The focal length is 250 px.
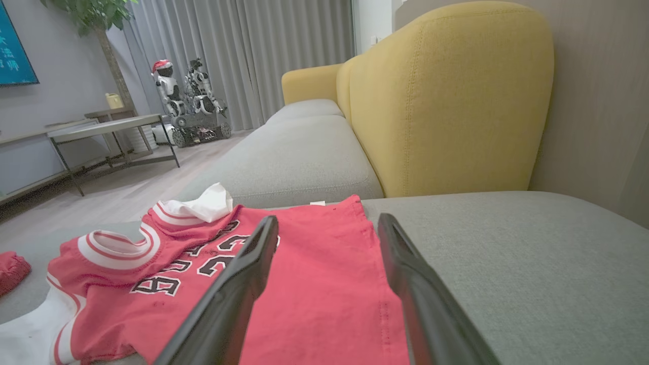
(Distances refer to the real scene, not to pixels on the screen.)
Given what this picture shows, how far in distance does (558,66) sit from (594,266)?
16.72 inches

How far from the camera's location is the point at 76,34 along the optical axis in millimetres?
2420

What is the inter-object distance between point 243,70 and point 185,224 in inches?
143.00

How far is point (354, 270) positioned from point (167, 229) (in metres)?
0.286

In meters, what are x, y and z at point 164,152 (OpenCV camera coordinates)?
(-1.871, -0.586, 2.883)

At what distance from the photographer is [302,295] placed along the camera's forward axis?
23.1 centimetres

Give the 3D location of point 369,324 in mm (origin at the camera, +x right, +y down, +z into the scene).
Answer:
(36, 95, 196)

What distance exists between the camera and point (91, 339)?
20.6 cm

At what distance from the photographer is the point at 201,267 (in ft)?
0.951

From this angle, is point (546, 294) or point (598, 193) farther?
point (598, 193)

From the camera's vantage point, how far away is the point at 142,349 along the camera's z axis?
0.197 m

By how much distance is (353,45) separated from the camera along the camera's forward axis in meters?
3.249

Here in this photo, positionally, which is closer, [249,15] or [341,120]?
[341,120]

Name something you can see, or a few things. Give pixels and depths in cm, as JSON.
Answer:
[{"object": "low table", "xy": [101, 126], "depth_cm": 175.1}, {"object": "red fabric", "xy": [324, 304], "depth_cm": 21.7}, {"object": "yellow backrest", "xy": [446, 101], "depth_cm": 46.3}]

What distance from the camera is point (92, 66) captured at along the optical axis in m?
2.595

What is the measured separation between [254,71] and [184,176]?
2.144 metres

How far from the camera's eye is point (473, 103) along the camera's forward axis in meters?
0.461

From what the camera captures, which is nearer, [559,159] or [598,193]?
[598,193]
